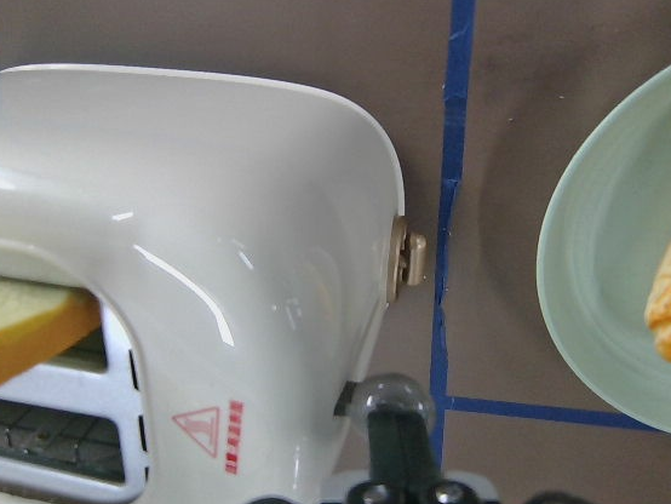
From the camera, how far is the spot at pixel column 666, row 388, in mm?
278

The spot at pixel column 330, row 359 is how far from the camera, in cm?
15.4

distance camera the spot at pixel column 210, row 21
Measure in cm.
26.5

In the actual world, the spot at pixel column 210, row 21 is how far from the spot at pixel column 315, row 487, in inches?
8.4

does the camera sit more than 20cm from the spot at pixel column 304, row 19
yep

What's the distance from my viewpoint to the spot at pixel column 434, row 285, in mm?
298

